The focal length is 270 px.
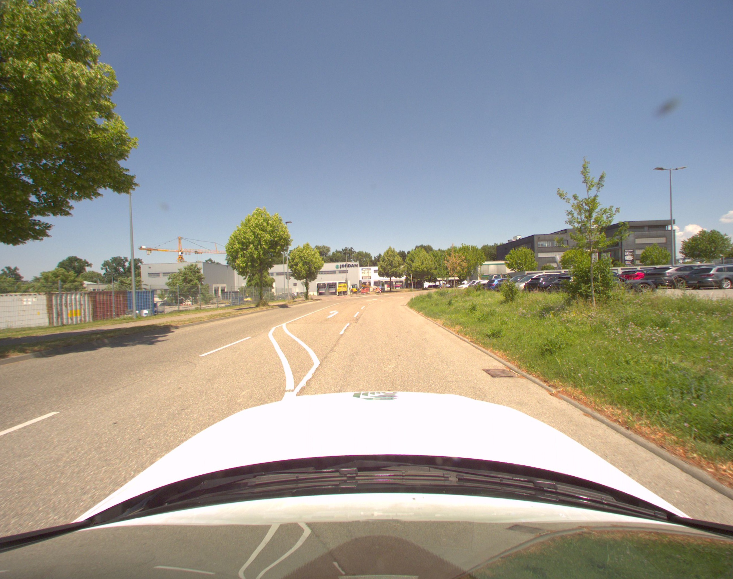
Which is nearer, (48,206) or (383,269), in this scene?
(48,206)

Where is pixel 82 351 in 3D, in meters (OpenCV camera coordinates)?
(-7.45, 1.63, 7.06)

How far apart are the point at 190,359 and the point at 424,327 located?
7518 millimetres

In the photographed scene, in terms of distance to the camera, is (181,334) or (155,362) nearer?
(155,362)

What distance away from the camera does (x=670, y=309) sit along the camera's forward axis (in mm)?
6727

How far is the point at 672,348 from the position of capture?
4903mm

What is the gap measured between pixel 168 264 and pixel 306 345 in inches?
3632

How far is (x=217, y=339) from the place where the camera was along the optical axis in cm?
880

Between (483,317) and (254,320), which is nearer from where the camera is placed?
(483,317)

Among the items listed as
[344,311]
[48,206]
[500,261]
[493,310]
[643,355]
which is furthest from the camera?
[500,261]

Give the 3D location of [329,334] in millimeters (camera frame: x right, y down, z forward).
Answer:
(-1464, 1578, 9409)

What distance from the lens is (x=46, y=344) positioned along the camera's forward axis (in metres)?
7.15

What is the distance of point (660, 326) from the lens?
6062mm

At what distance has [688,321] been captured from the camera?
20.8ft

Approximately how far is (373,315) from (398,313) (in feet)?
5.53

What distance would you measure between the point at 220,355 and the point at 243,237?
15.0m

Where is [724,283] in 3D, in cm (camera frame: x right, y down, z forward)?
(2155, -27, 1676)

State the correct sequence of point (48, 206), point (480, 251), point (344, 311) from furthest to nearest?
point (480, 251) > point (344, 311) > point (48, 206)

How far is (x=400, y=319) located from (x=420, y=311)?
135 inches

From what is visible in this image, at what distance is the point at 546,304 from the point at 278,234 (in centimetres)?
1771

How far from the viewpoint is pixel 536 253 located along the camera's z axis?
2385 inches

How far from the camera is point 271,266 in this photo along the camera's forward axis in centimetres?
2336

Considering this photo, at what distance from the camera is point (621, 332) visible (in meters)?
6.11
